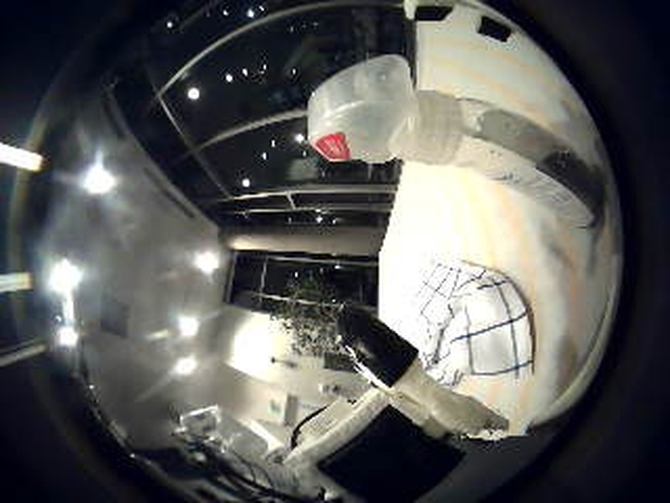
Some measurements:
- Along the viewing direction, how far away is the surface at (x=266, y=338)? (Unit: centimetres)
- I'd say 324.4 centimetres.
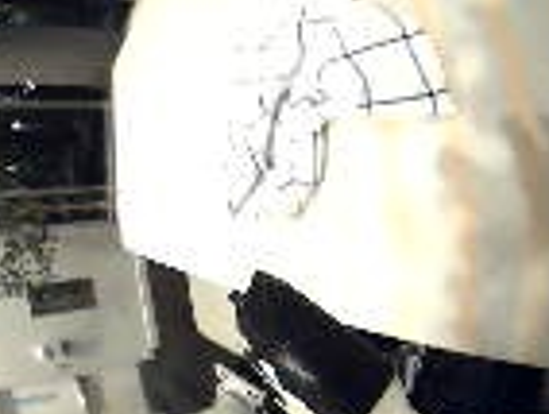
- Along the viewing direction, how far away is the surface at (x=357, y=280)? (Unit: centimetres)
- I'd say 33.1 centimetres.
